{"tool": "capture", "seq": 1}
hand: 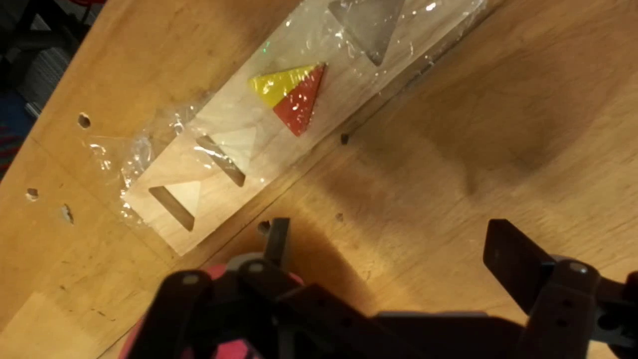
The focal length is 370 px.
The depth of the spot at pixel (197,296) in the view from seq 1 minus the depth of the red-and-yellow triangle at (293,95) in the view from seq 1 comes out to -0.065 m.
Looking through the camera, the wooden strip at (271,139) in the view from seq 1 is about 0.189 m away.
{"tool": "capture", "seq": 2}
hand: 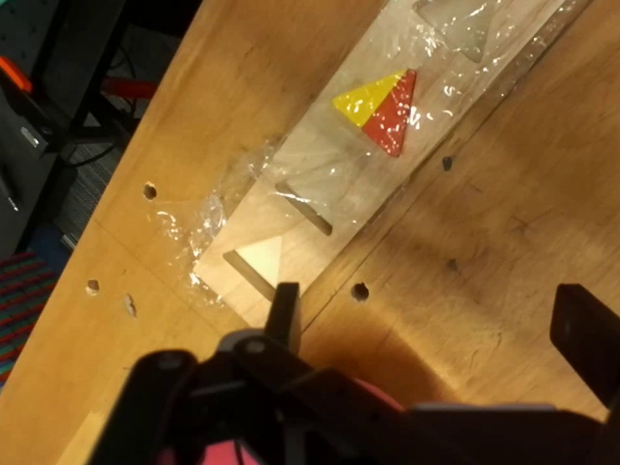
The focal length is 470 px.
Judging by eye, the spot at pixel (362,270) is 0.237 m from the camera.
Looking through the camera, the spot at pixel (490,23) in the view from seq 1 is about 0.163 m away.
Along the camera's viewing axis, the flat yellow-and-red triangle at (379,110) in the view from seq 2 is 0.187 m out.
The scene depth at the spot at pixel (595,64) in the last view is 0.180 m.
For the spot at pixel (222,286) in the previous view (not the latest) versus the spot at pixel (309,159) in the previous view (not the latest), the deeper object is the spot at pixel (309,159) in the previous view (not the latest).
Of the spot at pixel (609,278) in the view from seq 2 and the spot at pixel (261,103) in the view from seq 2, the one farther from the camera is the spot at pixel (261,103) in the view from seq 2.
